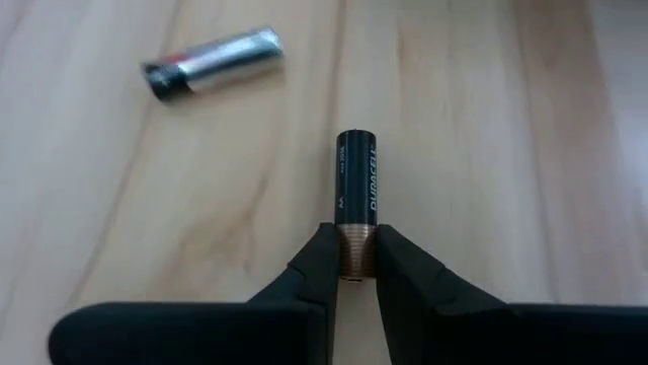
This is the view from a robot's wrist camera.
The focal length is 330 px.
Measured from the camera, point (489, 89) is 13.0 cm away.
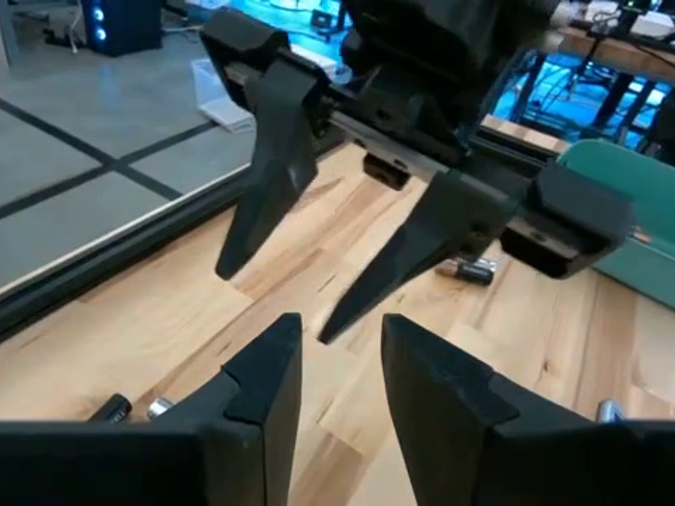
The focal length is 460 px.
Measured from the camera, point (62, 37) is 296.8 cm away.
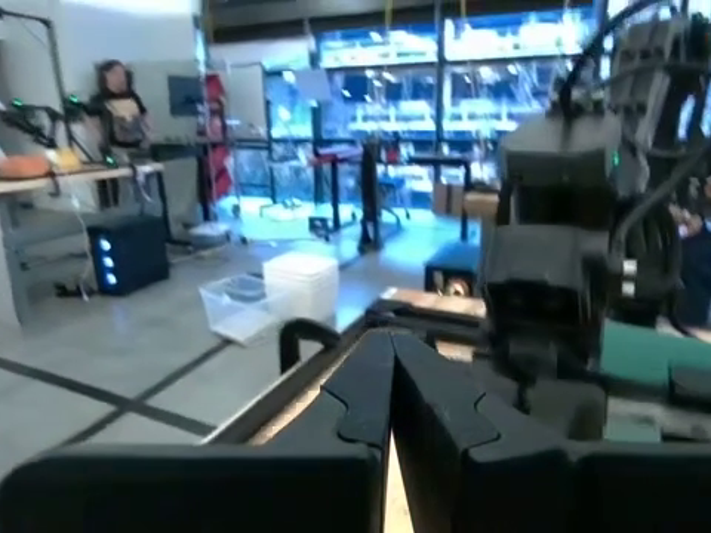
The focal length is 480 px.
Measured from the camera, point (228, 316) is 273.1 cm away.
